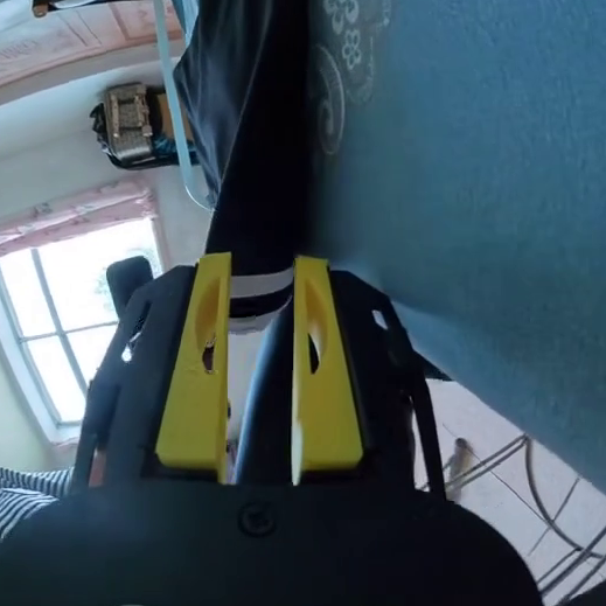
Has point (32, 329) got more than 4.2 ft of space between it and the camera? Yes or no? yes
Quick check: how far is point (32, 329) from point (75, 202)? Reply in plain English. The direct distance between point (32, 329) and point (75, 202) works out to 5.8 ft.
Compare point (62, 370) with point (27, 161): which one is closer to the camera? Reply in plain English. Between point (62, 370) and point (27, 161), the one that comes first in depth is point (27, 161).
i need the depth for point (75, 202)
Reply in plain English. Point (75, 202) lies at roughly 8.5 ft from the camera.
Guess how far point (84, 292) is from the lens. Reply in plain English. Point (84, 292) lies at roughly 10.2 ft from the camera.
